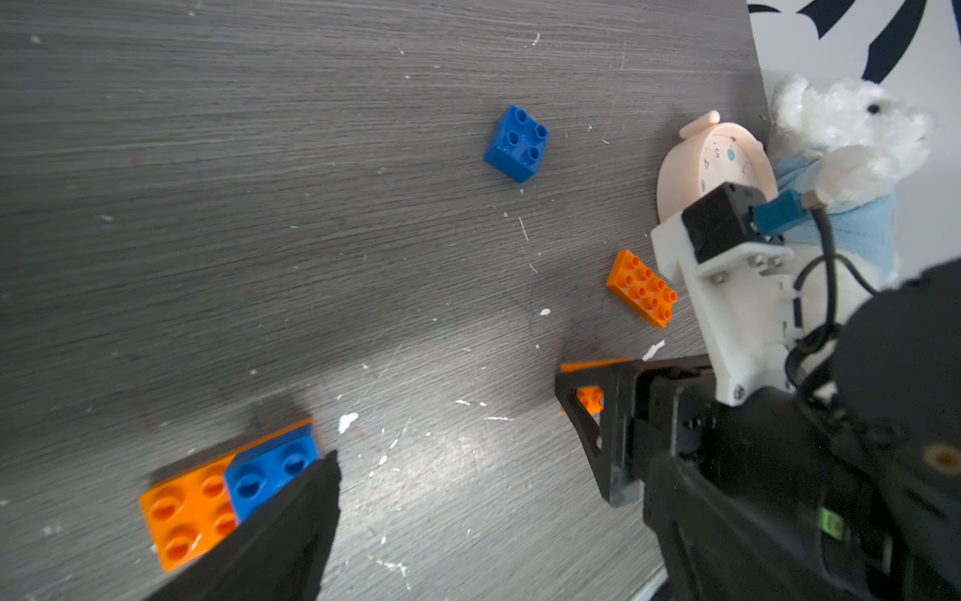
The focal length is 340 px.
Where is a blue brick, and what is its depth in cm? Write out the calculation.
Position in the image: (518, 140)
Edges: (494, 127), (540, 160)
Size in the image = sqrt((540 - 494)^2 + (160 - 127)^2) = 57 px
Actual size ≈ 3.5 cm
Depth = focal length * actual size / size in the image = 340 * 3.5 / 57 = 20.9 cm
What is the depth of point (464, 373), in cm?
20.5
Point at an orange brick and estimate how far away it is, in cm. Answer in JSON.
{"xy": [635, 284], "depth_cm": 26.3}
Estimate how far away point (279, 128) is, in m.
0.17
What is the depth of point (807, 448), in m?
0.11
